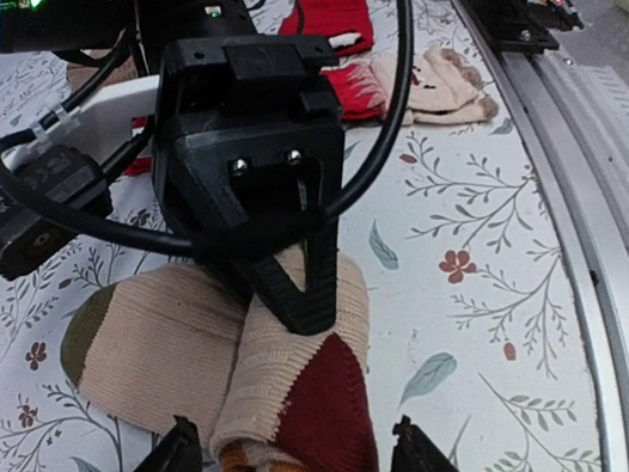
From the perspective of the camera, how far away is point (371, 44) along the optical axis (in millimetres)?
329

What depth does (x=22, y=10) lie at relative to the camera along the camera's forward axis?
0.391ft

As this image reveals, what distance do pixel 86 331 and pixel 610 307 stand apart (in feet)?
0.832

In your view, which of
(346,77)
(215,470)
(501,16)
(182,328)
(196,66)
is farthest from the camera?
(501,16)

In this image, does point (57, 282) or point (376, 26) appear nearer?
point (57, 282)

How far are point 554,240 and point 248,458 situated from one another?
177 millimetres

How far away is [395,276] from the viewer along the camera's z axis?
189mm

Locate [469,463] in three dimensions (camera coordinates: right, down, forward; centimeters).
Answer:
(6.0, 8.6, 13.2)

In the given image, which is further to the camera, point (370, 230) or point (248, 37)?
point (370, 230)

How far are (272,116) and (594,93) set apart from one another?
0.279 m

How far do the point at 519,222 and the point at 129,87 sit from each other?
0.194 m

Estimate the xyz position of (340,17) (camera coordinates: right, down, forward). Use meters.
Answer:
(0.028, -0.219, 0.368)

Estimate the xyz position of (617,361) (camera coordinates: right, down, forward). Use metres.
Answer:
(0.137, 0.056, 0.143)

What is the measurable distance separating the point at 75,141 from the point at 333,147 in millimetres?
99

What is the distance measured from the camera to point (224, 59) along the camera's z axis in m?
0.121

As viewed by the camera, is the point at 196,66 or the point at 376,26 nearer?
the point at 196,66

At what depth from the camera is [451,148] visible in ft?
0.789

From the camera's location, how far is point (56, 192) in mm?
117

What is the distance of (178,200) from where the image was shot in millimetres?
164

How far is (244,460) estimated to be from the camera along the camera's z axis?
0.361 ft

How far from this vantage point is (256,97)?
0.134 m

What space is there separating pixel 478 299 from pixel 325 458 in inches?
4.23

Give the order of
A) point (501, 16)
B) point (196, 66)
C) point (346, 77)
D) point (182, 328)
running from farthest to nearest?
point (501, 16)
point (346, 77)
point (182, 328)
point (196, 66)
